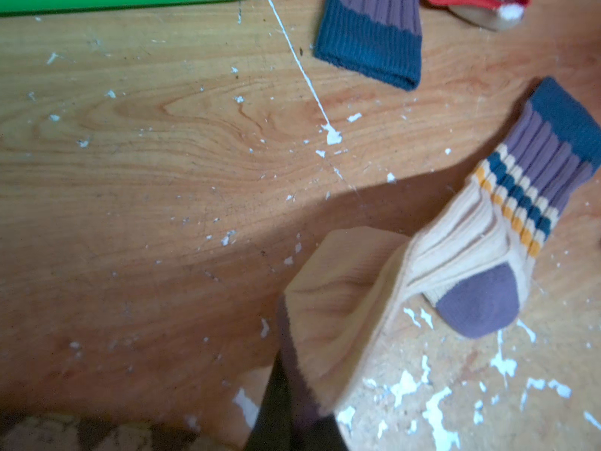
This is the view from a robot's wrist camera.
in-hand camera vertical offset from the tool axis to the argyle sock at (369,32): Up: 0.115m
the argyle sock at (369,32) lateral side relative to the gripper: Right
